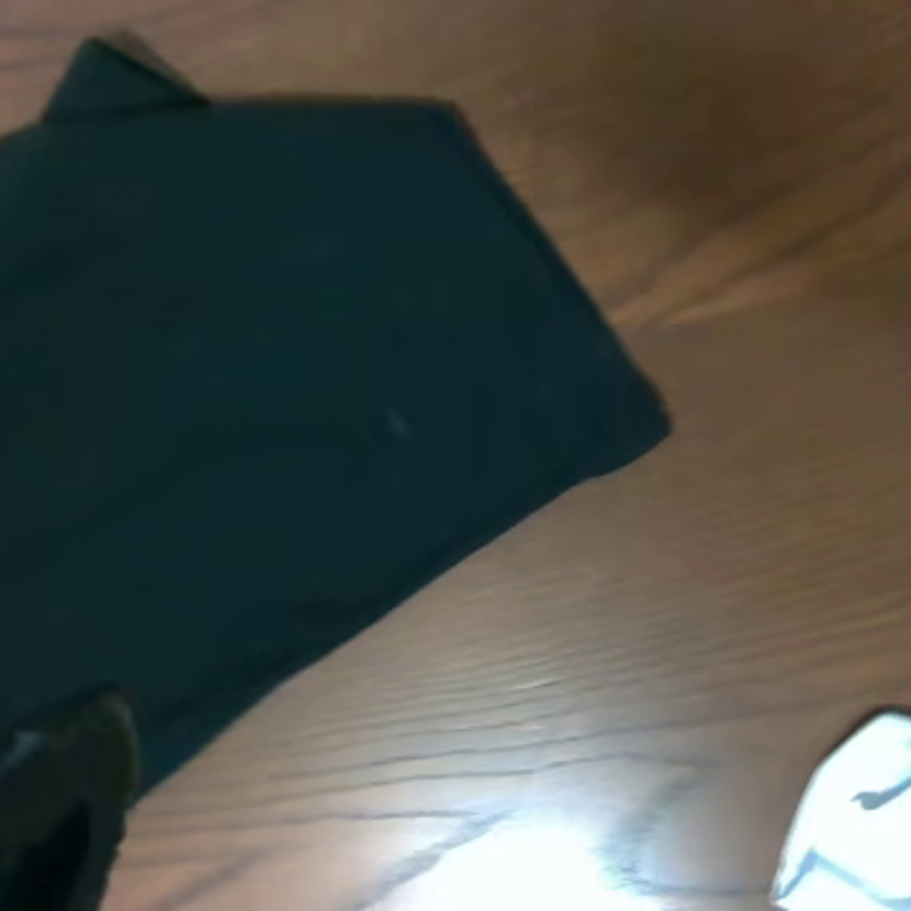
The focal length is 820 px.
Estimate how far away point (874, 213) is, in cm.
33.8
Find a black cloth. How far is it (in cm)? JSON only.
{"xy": [175, 363], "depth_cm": 37.5}
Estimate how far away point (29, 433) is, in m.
0.383
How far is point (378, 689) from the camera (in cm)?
35.2
